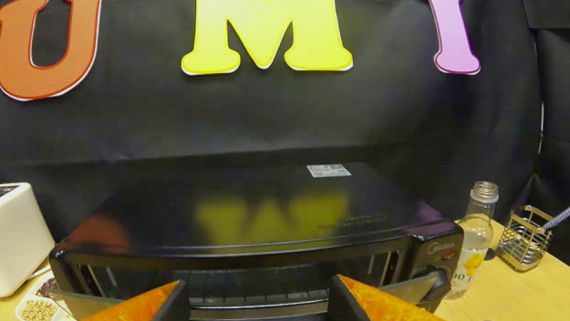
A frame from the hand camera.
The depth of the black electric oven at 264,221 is 22cm.
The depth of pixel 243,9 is 48cm.
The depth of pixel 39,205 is 44cm.
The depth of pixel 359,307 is 11cm.
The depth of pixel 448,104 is 61cm.
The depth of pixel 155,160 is 50cm.
